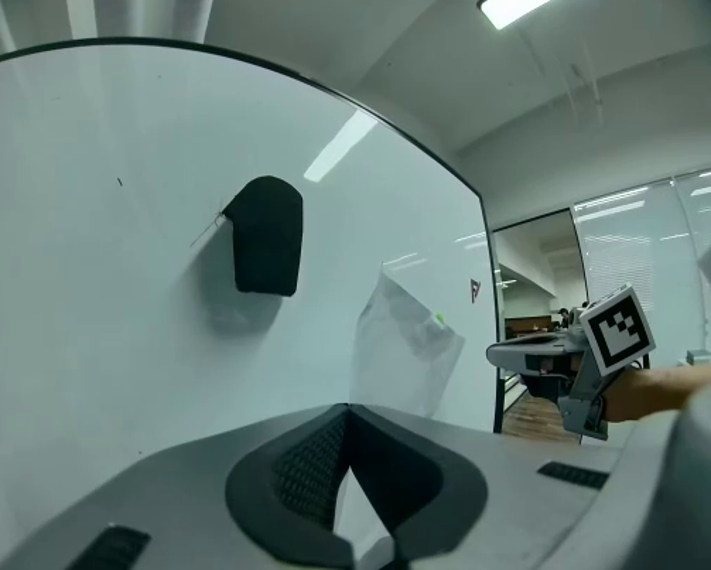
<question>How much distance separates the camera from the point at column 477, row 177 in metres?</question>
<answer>About 2.623 m.</answer>
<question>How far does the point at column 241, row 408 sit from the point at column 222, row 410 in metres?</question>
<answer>About 0.017 m.</answer>
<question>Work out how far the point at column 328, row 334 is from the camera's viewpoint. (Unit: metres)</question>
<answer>About 0.237 m.</answer>
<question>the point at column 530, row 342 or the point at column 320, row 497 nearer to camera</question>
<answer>Looks like the point at column 320, row 497.</answer>
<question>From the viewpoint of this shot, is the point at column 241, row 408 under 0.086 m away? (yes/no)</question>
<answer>No.</answer>
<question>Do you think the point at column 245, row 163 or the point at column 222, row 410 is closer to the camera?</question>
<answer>The point at column 222, row 410 is the nearer one.</answer>
